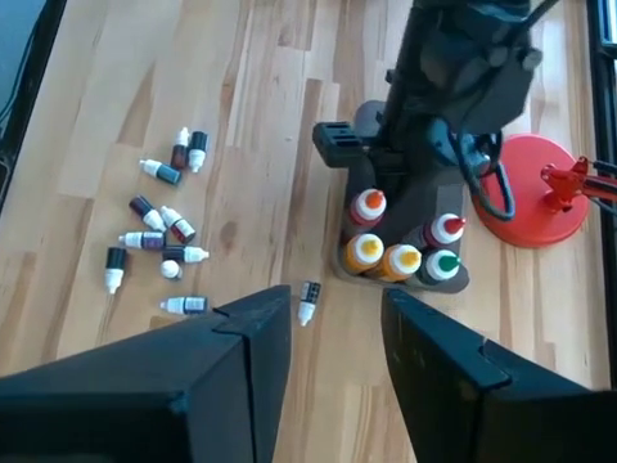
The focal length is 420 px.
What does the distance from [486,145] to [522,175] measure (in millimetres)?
201

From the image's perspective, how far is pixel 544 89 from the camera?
58.8 cm

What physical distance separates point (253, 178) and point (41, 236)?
0.796 feet

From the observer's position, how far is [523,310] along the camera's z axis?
508 mm

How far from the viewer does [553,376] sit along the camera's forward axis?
6.3cm

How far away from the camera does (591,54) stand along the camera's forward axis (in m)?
0.611

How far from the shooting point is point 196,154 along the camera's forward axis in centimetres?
48.1

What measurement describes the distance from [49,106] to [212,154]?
7.88 inches

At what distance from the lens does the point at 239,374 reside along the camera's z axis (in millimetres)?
65

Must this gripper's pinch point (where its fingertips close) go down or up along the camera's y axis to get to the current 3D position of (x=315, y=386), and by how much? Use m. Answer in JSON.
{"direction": "down", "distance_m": 0.150}

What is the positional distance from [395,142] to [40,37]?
45.3cm

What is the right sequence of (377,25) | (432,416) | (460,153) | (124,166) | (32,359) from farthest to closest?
(377,25) > (124,166) > (32,359) > (460,153) > (432,416)

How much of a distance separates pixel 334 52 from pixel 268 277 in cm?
31.2

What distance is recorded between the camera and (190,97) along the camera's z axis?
0.513 metres

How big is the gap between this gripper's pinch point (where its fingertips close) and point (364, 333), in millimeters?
382

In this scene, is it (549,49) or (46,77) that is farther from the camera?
(549,49)

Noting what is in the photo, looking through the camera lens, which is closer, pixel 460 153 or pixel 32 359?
pixel 460 153

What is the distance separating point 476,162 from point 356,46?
0.293 metres

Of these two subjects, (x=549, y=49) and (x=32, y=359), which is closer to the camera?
(x=32, y=359)

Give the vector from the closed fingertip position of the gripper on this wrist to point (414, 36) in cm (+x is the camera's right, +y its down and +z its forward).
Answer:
(7.4, -17.1, 21.9)

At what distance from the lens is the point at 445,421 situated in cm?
7.0

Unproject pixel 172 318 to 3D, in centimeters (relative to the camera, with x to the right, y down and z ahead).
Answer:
(-14.7, 9.4, 45.0)

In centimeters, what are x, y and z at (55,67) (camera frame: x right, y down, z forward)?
(-30.6, -19.9, 49.7)

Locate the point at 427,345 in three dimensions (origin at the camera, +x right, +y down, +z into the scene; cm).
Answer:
(2.2, 2.1, 7.6)

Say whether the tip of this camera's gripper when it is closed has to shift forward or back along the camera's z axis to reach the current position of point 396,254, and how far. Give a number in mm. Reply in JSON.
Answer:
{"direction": "forward", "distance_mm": 289}

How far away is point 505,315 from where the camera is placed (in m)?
0.503

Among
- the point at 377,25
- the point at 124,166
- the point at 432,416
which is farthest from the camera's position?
the point at 377,25
